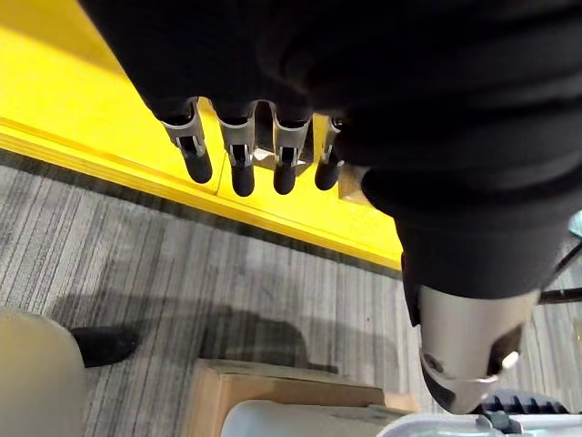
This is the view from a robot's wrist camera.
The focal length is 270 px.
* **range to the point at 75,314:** 46.5 centimetres.
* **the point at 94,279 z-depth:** 48.8 centimetres.
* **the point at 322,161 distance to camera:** 16.0 centimetres.
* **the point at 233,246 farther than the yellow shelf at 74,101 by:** 26.2 centimetres.
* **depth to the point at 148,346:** 49.8 centimetres.
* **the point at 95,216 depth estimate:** 51.5 centimetres.
